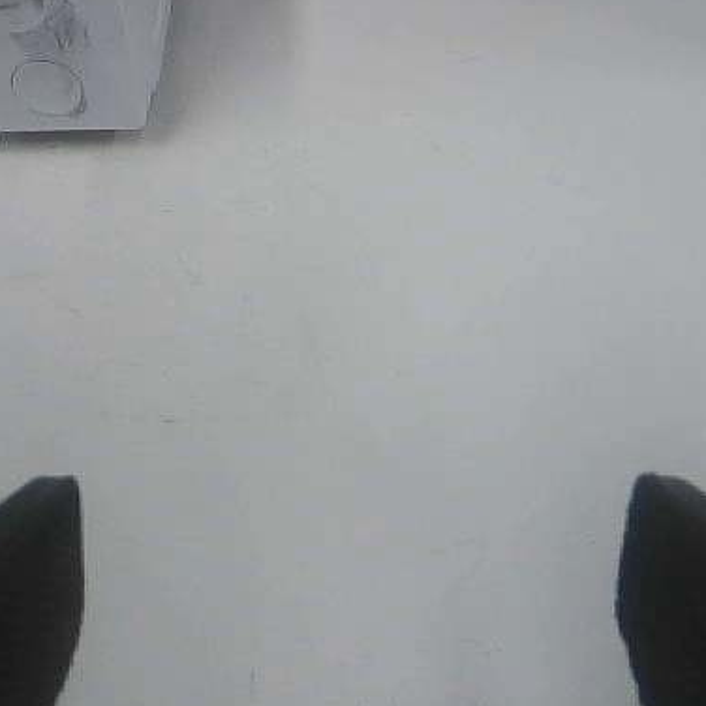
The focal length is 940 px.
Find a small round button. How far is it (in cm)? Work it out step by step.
Position in the image: (47, 87)
Endpoints: (14, 88), (81, 88)
Size in the image = 81 - 14 = 67 px
Actual size ≈ 3.4 cm
Distance from the camera = focal length * actual size / size in the image = 940 * 3.4 / 67 = 47.7 cm
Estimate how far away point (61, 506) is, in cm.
10.9
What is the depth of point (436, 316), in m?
0.452
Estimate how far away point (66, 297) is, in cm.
45.8
